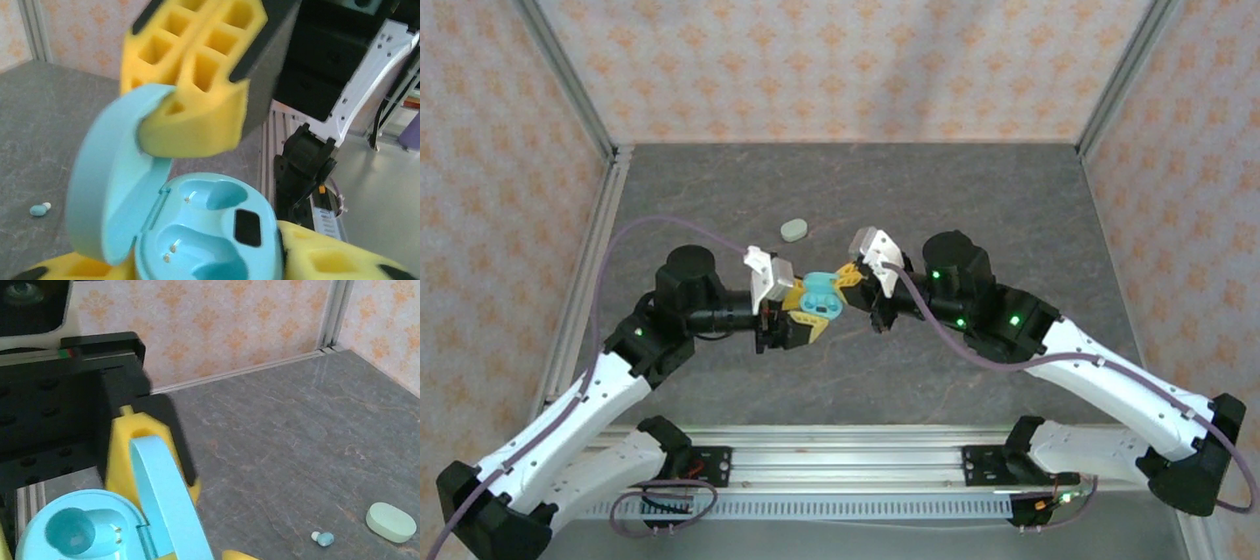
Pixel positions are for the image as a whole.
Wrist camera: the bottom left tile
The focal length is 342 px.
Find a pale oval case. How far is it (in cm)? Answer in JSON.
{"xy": [391, 522], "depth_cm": 44.2}
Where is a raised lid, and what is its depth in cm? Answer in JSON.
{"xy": [163, 495], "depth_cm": 8.3}
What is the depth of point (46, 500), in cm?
49.3
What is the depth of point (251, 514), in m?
0.479
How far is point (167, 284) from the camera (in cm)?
64.1
